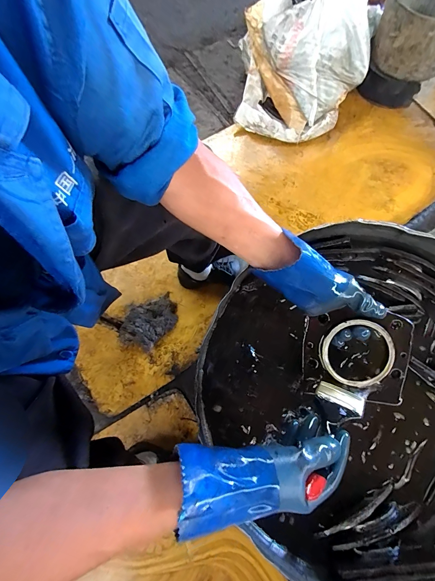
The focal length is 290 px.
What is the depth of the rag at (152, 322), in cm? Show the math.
Endpoints: (122, 342), (169, 295)
True size ≈ 20.5 cm
Size in the image = √((169 - 122)² + (342 - 295)²) = 66 px
Distance from the camera = focal length × true size / size in the image = 290 × 20.5 / 66 = 90.1 cm
